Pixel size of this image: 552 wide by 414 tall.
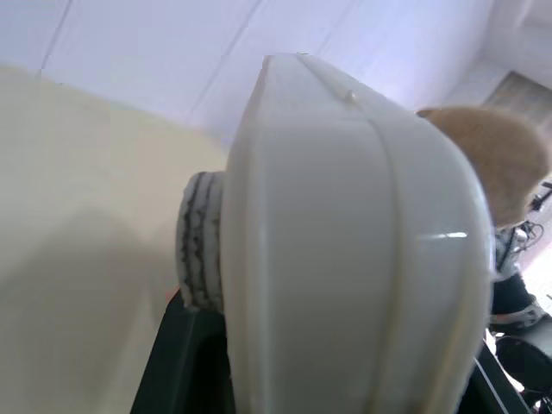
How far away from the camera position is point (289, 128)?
7.0 centimetres

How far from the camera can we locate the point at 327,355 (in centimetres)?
6.3

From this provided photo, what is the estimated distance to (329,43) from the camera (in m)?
0.787

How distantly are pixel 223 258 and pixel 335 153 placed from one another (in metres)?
0.029

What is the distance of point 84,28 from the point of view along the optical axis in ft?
1.501

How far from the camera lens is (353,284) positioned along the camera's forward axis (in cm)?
6.0

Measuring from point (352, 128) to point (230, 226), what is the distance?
0.033 metres

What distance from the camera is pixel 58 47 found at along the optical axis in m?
0.457

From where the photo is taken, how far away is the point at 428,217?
61 mm

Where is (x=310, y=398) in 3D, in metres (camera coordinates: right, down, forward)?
(0.007, 0.037, 0.066)

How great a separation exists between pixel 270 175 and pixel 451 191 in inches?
1.34

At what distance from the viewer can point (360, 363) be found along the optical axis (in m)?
0.065

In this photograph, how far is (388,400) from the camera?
0.220 feet

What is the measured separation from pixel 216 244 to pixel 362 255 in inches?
1.06

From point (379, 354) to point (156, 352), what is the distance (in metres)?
0.044

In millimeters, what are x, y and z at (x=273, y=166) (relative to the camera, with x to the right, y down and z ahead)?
(0, -8, 63)

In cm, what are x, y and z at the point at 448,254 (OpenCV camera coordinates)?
(3.1, 0.8, 6.1)
